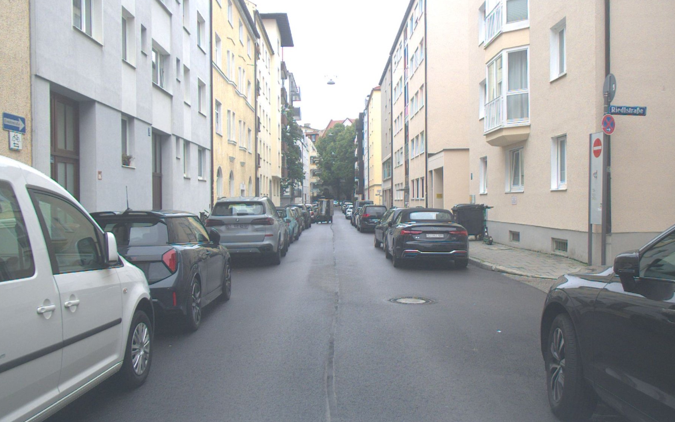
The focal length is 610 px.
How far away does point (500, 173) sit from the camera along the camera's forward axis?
69.4 ft

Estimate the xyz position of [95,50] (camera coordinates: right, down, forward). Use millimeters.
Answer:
(-5825, -3681, 14651)

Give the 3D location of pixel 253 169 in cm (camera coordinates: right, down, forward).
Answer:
(-623, -291, 4510)

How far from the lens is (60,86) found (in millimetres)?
12895

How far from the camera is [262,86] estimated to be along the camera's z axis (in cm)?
5181

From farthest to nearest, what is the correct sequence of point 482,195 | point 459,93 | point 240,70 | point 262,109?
1. point 262,109
2. point 240,70
3. point 459,93
4. point 482,195

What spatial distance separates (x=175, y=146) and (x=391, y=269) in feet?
37.4

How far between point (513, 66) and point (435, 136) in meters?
17.2

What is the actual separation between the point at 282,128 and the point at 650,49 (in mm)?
57530

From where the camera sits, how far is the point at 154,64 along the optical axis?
19.4m

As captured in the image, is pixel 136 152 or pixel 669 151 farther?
pixel 136 152

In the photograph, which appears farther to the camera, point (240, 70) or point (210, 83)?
point (240, 70)

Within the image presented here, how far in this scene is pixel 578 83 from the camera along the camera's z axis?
1451 centimetres

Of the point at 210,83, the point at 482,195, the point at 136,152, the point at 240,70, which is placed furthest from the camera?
the point at 240,70

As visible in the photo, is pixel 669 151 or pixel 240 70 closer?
pixel 669 151

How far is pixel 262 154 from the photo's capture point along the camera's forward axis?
5107 cm

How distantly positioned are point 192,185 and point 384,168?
44636 mm

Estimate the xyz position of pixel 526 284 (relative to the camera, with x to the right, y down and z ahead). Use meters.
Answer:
(3.53, 1.31, 11.33)

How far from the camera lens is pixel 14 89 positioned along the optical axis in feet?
36.5

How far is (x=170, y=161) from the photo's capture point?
72.1ft

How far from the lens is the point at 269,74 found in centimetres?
5793

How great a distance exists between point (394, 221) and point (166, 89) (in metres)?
10.2

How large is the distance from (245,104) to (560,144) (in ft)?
89.5
